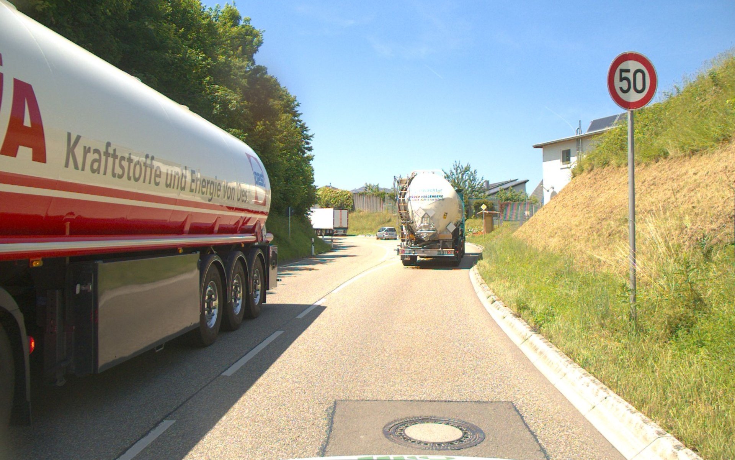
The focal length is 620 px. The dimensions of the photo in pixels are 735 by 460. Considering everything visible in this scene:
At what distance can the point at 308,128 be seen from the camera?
190 feet

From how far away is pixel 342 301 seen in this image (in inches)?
523

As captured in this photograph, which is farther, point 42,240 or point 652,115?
point 652,115

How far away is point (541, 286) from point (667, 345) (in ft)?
24.9

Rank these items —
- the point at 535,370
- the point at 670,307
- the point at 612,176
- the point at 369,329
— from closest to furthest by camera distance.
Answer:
the point at 670,307, the point at 535,370, the point at 369,329, the point at 612,176

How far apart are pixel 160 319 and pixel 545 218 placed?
2322cm

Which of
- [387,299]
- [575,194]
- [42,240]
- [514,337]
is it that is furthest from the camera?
[575,194]

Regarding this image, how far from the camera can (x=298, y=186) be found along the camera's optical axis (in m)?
45.0

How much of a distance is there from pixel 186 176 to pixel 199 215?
915mm

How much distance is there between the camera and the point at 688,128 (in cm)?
1518

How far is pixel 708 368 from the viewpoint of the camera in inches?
184

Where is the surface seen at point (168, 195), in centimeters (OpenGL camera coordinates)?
(-225, 33, -678)

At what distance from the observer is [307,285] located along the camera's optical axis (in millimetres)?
17170

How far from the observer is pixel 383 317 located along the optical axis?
35.9ft

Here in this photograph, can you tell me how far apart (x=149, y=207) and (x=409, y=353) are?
3.47m

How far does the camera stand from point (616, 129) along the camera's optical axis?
2630 centimetres

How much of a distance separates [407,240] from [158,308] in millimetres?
19136

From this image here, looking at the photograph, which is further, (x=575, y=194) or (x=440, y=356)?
(x=575, y=194)

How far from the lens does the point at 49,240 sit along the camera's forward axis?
14.4ft

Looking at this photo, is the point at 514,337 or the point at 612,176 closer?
the point at 514,337

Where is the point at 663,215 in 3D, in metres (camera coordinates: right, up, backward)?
(5.58, 0.20, -11.90)

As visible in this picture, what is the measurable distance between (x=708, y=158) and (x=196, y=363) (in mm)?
12158

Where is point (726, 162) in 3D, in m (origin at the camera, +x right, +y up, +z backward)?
(6.99, 1.20, -12.26)
